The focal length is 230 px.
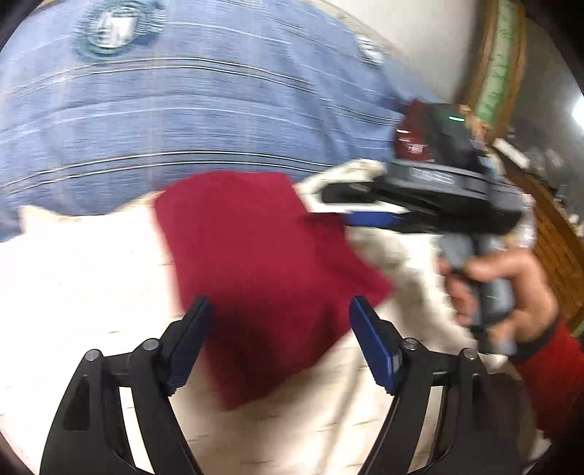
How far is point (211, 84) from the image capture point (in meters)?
0.27

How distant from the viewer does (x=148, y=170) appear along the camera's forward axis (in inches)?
10.54

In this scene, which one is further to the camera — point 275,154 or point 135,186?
point 275,154

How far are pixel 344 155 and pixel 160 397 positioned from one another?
0.48 metres

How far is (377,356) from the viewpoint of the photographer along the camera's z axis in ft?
0.24

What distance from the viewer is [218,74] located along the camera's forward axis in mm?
266

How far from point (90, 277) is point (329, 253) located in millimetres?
252

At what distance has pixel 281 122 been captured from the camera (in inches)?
13.83

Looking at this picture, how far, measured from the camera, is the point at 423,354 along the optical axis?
0.202 feet

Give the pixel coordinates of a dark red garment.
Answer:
(263, 263)

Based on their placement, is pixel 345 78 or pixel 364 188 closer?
pixel 364 188

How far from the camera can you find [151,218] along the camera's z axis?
237 mm

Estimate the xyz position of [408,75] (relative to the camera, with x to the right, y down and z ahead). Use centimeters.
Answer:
(36.2, -46.0, 43.2)

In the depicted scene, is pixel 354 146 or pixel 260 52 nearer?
pixel 260 52

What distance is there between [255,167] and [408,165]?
27.7cm

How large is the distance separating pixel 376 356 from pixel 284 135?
0.37 m

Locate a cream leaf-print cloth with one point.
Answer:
(84, 292)

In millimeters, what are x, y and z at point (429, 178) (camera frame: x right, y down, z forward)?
(98, -39, 121)

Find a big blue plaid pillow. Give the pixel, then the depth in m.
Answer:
(183, 110), 0.263 m

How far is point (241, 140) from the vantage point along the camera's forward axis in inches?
12.95
